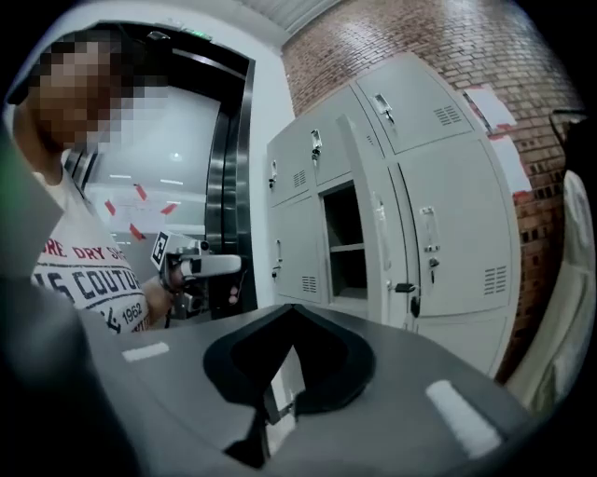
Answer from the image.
Of the spot at (319, 242) and the door seen at (364, 213), which lies nearer to the camera? Format: JSON
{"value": "door seen at (364, 213)"}

Of the spot at (201, 135) and the spot at (413, 199), which lies nearer to the camera? Format: JSON
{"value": "spot at (413, 199)"}

What depth would a depth sensor at the camera report for the spot at (256, 183)? Use millimetres. Format: JSON
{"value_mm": 754}

Compute the depth of the spot at (211, 221) in camera coordinates. Use millimetres. Format: JSON
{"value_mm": 727}

Camera distance of the spot at (265, 224)? Use millimetres. Format: JSON
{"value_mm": 753}

